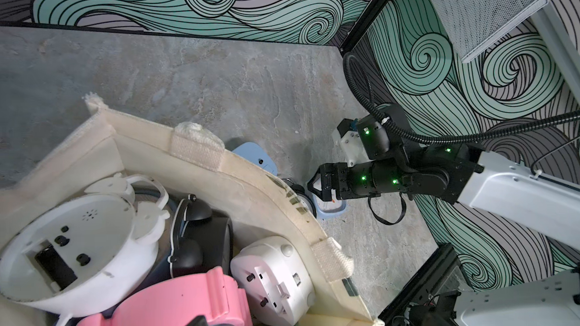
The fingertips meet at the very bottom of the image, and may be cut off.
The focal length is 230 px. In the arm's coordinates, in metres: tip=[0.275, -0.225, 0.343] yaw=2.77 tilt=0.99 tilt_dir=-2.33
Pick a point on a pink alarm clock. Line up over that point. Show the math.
Pink alarm clock: pixel (149, 318)
Where the gripper would land: (239, 308)
Offset right in the picture ≈ -0.069 m
Offset up in the picture ≈ -0.005 m
Picture right, in the arm's axes = (cos(yaw), sin(yaw)) = (cos(2.77), sin(2.77)) = (-0.932, 0.363)
Picture up, in the arm's axes = (-sin(yaw), cos(yaw)) = (-0.363, -0.932)
Move = offset right × picture right + offset up × picture up = -0.069 × (-0.932, 0.363) + (-0.005) × (-0.363, -0.932) = (0.066, -0.020) m
Target = tip + move = (0.275, -0.225) + (0.066, -0.020) = (0.341, -0.245) m
Distance to move = √(0.066² + (-0.020)²) = 0.069 m
Lined up before moving (within 0.02 m)? 0.069 ≥ 0.02, so no
